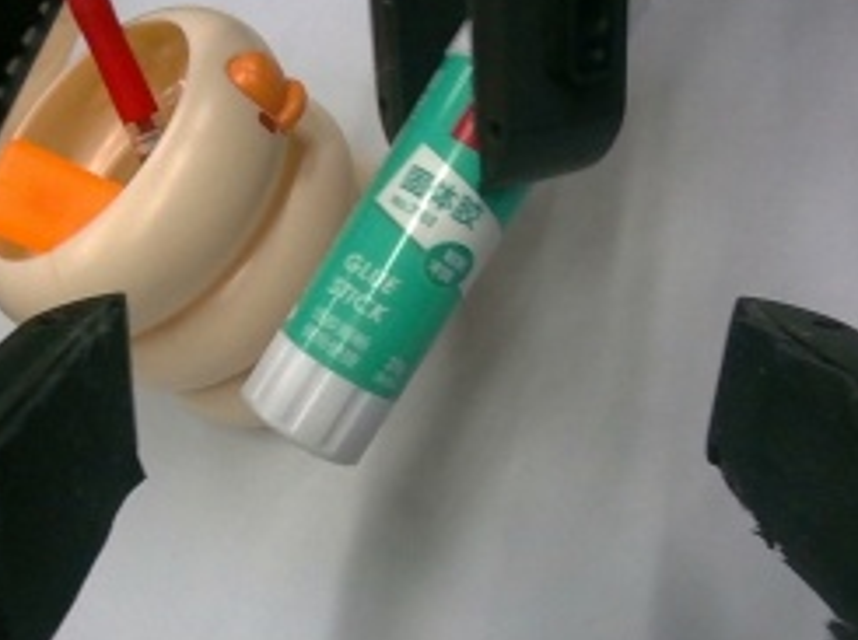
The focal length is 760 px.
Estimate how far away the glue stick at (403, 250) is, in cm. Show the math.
True size ~ 2.3 cm
Opposite edges: (351, 218), (467, 289)
Size in the image = sqrt((467 - 351)**2 + (289 - 218)**2) = 136 px
Depth = focal length * true size / size in the image = 760 * 2.3 / 136 = 12.9 cm
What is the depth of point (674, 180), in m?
0.21
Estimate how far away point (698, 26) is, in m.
0.23
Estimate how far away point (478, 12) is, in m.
0.11
